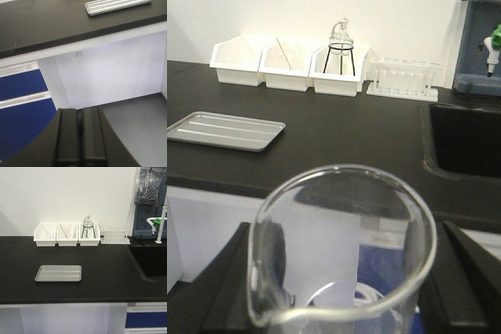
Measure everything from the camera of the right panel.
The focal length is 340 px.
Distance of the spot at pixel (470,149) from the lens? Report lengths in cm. 102.9 centimetres.
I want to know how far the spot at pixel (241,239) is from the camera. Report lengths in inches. Close to 4.3 inches.
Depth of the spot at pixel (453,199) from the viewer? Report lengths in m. 0.537 metres from the camera.
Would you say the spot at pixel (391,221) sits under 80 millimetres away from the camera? No.
